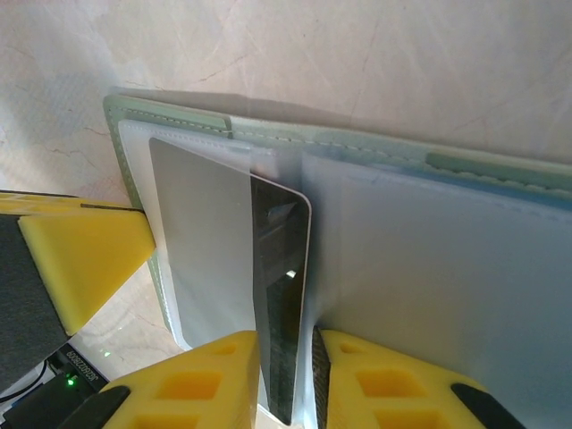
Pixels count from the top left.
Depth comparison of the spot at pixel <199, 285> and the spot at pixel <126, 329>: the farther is the spot at pixel <126, 329>.
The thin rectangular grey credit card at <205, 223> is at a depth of four inches.
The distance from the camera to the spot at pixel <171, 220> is five inches.
